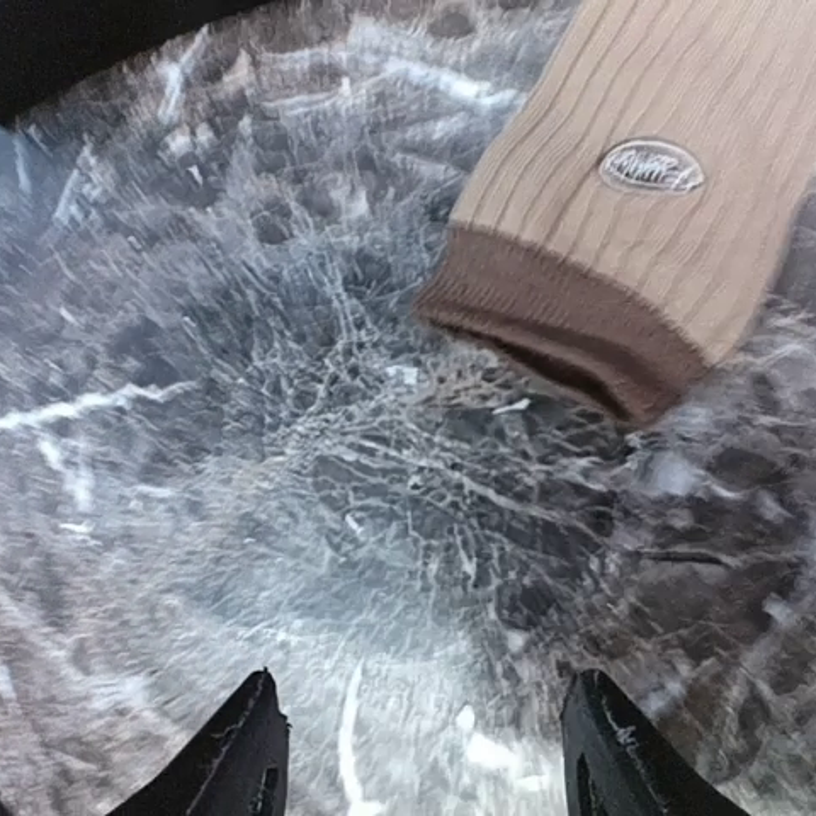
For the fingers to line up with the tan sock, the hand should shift 46 mm to the right.
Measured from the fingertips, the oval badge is 128 mm away.
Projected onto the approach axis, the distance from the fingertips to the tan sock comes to 72 mm.
